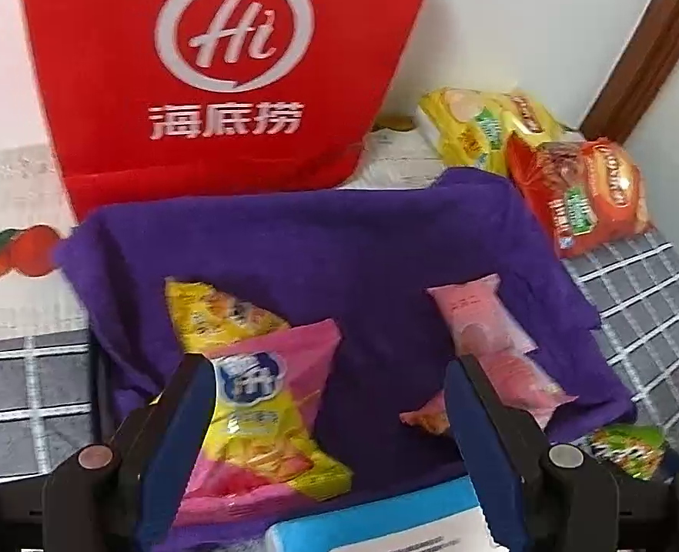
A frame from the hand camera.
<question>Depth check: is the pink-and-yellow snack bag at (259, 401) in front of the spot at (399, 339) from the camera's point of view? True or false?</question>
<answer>true</answer>
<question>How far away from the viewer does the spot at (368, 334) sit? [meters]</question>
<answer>0.309 m</answer>
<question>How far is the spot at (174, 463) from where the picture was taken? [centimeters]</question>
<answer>8.3 cm</answer>
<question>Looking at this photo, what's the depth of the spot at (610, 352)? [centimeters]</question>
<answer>34.8 cm</answer>
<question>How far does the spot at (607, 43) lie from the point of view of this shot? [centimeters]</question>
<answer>51.1 cm</answer>
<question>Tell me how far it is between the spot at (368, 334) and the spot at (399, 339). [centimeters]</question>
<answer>2.2 cm</answer>
